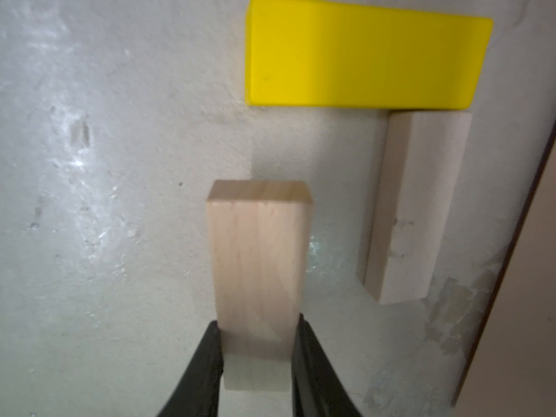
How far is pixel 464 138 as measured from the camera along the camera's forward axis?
10.8 centimetres

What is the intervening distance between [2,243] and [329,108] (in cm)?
14.3

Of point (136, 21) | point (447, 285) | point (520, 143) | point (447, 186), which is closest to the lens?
point (136, 21)

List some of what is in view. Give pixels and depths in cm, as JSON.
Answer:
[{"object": "pale plank", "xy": [259, 253], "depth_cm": 7.6}, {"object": "laid yellow plank", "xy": [361, 58], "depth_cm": 8.6}]

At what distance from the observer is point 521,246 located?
5.93 inches

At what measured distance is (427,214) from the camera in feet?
0.381

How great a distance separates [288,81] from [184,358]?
137 millimetres

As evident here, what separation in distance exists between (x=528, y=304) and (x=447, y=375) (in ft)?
0.269

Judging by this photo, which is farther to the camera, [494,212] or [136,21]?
[494,212]

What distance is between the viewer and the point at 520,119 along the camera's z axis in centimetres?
13.3

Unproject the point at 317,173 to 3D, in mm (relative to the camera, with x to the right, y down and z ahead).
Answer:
(18, -15, 110)

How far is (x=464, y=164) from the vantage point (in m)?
0.131

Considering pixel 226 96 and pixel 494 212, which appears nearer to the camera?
pixel 226 96

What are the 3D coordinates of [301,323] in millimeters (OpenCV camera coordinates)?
(8, 41, 91)

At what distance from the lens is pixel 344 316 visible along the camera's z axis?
14.6cm

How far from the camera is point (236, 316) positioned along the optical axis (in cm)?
8.4

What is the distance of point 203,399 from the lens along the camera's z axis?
0.064 m

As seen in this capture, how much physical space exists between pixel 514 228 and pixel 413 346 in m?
0.094
